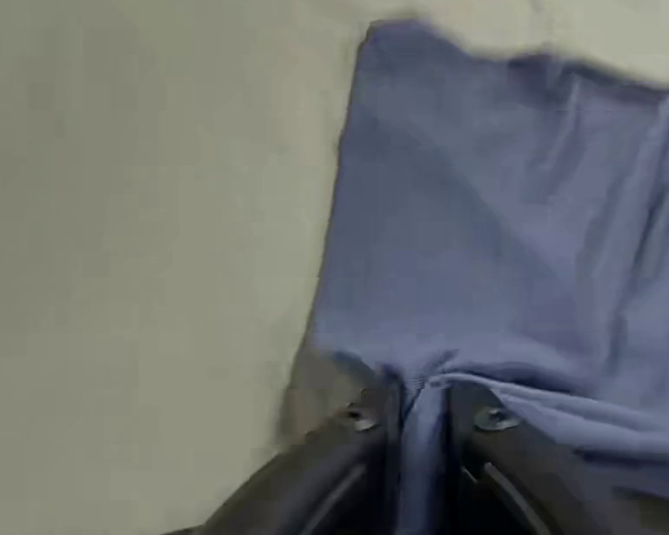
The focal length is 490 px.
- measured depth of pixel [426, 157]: 314 mm
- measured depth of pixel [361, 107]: 344 mm
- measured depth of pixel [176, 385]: 224 mm
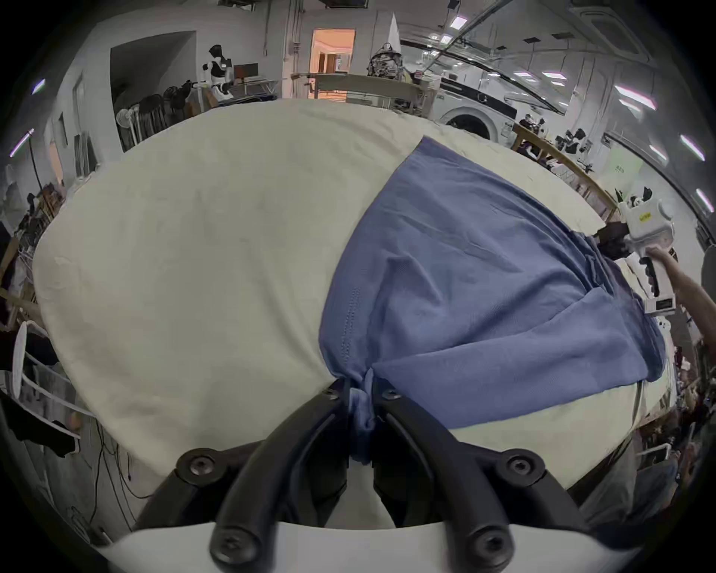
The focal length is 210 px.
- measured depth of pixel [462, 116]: 1016 mm
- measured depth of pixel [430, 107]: 1027 mm
